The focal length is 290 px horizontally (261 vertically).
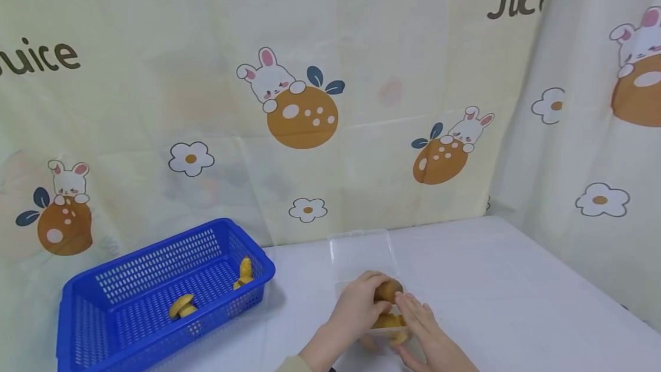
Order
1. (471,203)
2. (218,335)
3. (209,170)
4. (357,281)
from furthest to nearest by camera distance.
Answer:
(471,203) → (209,170) → (218,335) → (357,281)

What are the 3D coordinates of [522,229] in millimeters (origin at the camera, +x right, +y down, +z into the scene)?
(491, 124, 795)

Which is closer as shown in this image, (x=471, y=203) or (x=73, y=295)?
(x=73, y=295)

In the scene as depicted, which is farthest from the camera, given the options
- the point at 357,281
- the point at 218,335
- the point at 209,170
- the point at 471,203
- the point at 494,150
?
the point at 471,203

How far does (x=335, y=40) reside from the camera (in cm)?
47.2

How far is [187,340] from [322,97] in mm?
540

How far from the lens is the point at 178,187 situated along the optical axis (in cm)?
59.9

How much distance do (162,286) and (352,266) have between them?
432mm

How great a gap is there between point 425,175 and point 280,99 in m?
0.398

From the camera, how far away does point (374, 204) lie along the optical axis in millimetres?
718

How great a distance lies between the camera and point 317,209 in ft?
2.246

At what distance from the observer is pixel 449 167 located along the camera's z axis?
70.2 centimetres

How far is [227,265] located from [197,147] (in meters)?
0.330

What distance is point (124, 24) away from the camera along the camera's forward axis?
1.365 ft

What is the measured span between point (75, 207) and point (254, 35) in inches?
20.54

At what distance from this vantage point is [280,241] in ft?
2.435

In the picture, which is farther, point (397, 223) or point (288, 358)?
point (397, 223)

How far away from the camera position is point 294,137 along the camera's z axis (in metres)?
0.557

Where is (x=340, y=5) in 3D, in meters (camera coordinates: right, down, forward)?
(0.014, -0.309, 0.442)

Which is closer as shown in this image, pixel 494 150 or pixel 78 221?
pixel 78 221

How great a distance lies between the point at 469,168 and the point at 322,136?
0.380m

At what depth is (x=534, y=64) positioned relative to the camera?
2.250ft

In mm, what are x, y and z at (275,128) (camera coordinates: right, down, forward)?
(-106, -121, 541)
